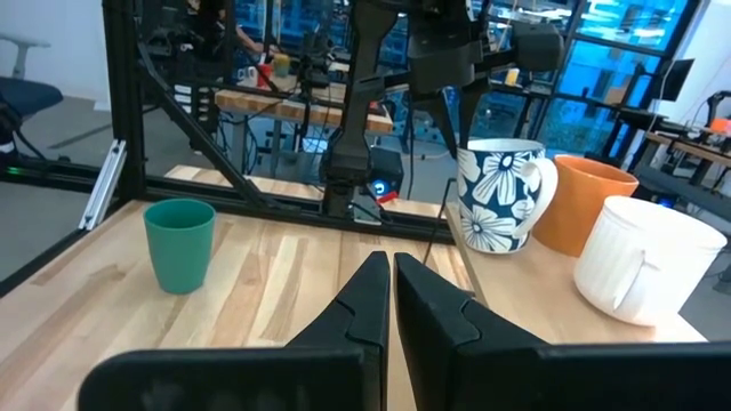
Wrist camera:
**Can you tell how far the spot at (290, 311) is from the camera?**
About 18.5 in

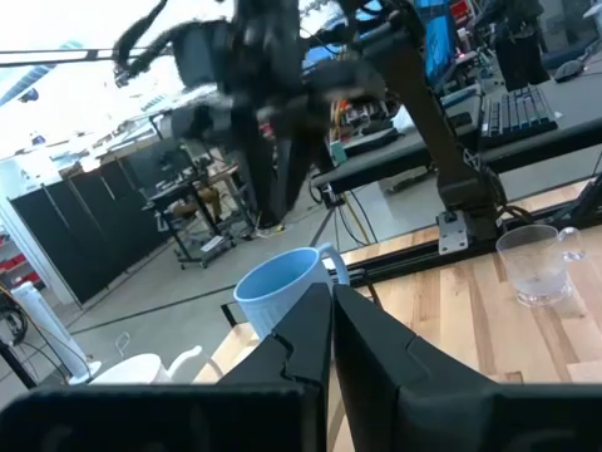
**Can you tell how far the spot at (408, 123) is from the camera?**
About 47.3 in

